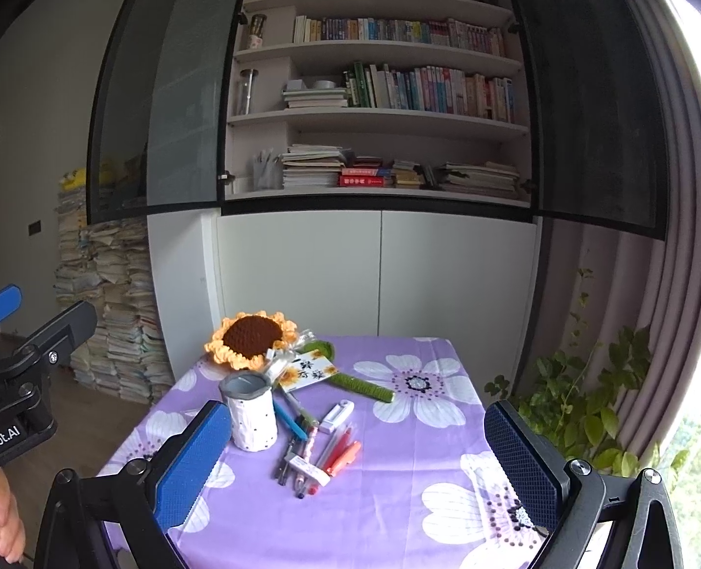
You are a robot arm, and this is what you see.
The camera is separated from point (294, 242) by 90.7 cm.
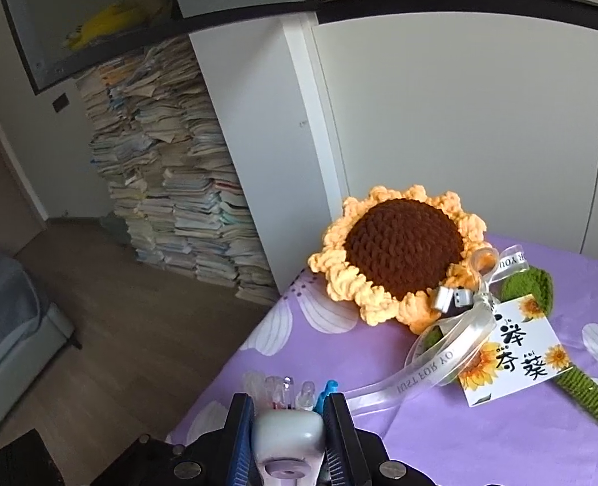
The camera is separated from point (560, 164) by 49.0 cm.
